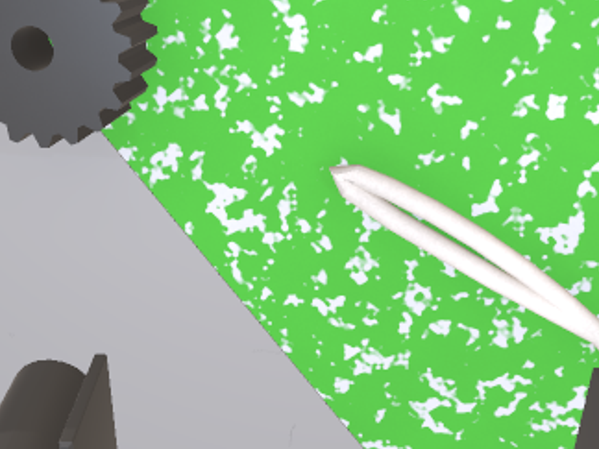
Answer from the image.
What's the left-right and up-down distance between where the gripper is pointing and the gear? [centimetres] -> 8.0 centimetres left, 2.7 centimetres up.
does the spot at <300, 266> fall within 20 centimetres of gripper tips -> Yes.
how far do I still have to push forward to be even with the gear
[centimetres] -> 10.4 centimetres.
